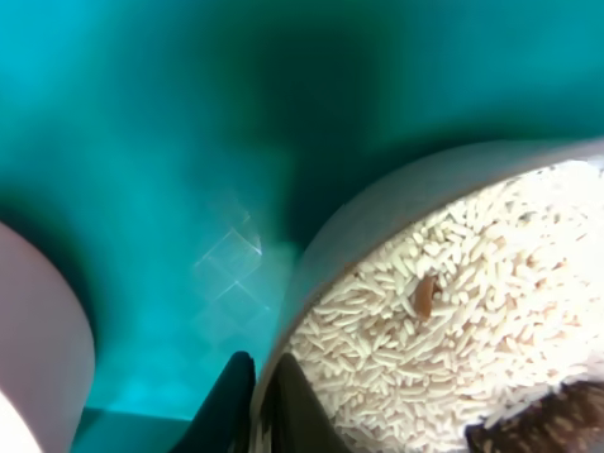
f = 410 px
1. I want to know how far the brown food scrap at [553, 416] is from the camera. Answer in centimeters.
11.3
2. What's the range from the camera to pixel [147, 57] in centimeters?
9.7
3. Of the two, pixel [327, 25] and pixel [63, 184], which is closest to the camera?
pixel [327, 25]
